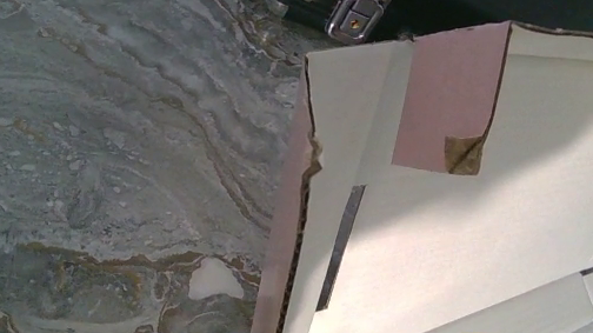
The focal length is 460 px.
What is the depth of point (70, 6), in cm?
22.2
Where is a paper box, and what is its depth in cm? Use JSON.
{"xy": [499, 159], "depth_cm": 15.2}
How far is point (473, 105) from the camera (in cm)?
8.7
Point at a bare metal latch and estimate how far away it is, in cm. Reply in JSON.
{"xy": [362, 2], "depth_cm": 26.5}
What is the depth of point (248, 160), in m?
0.223
